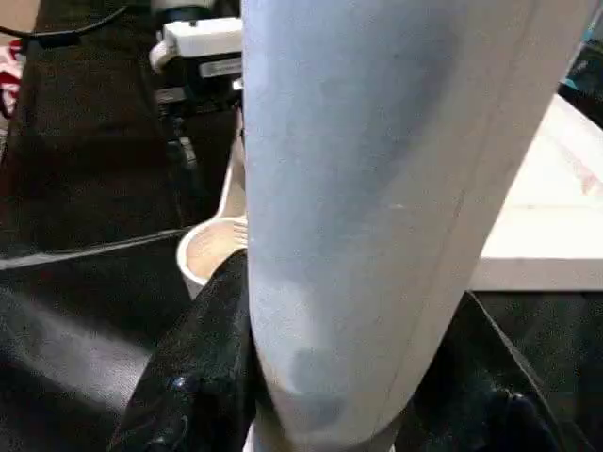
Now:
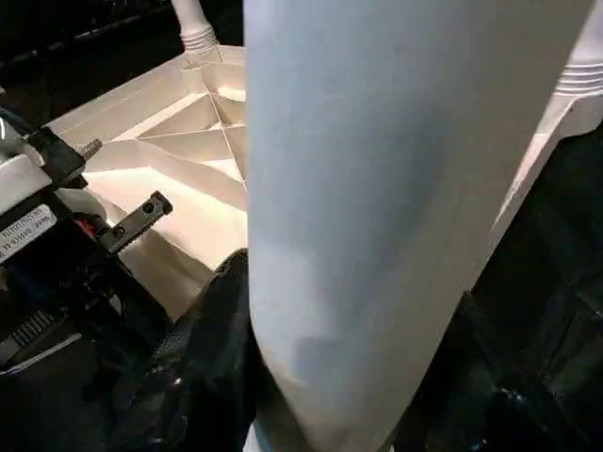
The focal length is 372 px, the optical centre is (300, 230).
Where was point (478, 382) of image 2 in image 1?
on the gripper
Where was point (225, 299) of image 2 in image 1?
on the gripper
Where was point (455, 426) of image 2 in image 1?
on the gripper
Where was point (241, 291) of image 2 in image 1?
on the gripper
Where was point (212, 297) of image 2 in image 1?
on the gripper
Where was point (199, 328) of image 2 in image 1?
on the gripper
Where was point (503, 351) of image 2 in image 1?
on the gripper
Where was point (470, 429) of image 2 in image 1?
on the gripper
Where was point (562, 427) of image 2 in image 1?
on the gripper
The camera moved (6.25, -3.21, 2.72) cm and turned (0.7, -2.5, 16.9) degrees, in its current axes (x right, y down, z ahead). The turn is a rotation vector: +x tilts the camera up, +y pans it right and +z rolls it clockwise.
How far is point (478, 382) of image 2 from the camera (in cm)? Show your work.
Same point in image 1: it moves with the camera, so can't triangulate
Depth by eye: about 6.2 cm
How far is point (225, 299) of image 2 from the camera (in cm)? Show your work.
Same point in image 1: it moves with the camera, so can't triangulate
Depth by eye: about 7.3 cm
